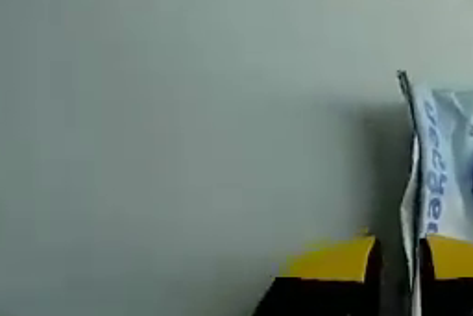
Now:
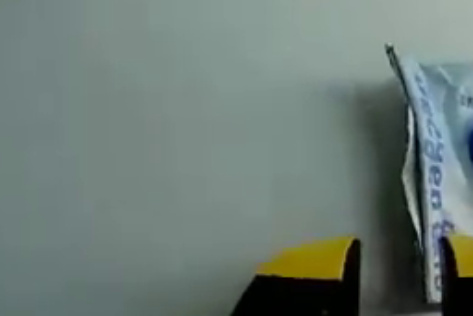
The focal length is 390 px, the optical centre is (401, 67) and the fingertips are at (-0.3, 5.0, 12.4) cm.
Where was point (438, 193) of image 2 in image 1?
[436, 226]
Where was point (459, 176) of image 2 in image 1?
[459, 208]
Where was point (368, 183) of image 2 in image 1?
[365, 208]
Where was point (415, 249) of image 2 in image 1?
[405, 282]
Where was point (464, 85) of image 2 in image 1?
out of view
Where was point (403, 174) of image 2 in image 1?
[402, 205]
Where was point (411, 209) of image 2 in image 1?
[405, 242]
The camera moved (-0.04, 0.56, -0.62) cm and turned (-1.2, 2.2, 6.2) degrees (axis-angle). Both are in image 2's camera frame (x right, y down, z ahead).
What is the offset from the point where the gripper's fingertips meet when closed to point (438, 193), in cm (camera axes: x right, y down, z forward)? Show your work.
In image 1: (436, 226)
Lens distortion: too large to triangulate
Depth by eye ~ 15.3 cm
Right of the camera ~ 1.5 cm
Down from the camera ~ 5.1 cm
Offset = (right, down, depth) - fingertips = (1.5, 5.1, 15.3) - (-0.3, 5.0, 12.4) = (1.8, 0.1, 2.9) cm
Would closing now pinch that exact spot? no
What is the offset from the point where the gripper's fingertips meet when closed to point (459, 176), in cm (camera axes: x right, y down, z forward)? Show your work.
In image 1: (459, 208)
Lens distortion: too large to triangulate
Depth by eye ~ 17.0 cm
Right of the camera ~ 2.6 cm
Down from the camera ~ 4.9 cm
Offset = (right, down, depth) - fingertips = (2.6, 4.9, 17.0) - (-0.3, 5.0, 12.4) = (2.9, -0.1, 4.6) cm
Would closing now pinch that exact spot? no
